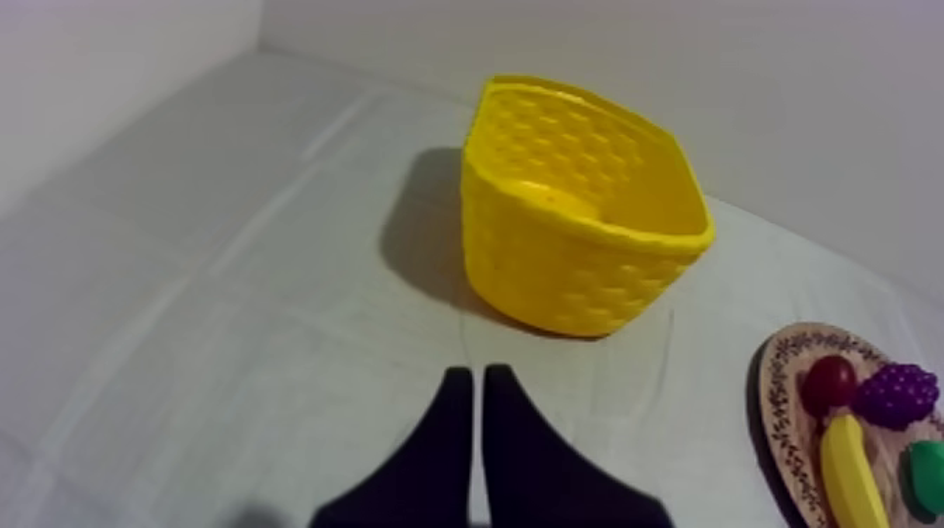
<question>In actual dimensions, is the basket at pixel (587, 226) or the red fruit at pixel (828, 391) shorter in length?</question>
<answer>the red fruit</answer>
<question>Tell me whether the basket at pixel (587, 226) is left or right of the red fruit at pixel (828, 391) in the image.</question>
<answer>left</answer>
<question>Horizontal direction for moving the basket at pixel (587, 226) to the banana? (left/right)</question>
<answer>right</answer>
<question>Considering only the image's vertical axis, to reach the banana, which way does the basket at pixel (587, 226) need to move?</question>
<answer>down</answer>
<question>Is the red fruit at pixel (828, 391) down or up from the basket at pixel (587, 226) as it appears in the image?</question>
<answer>down</answer>
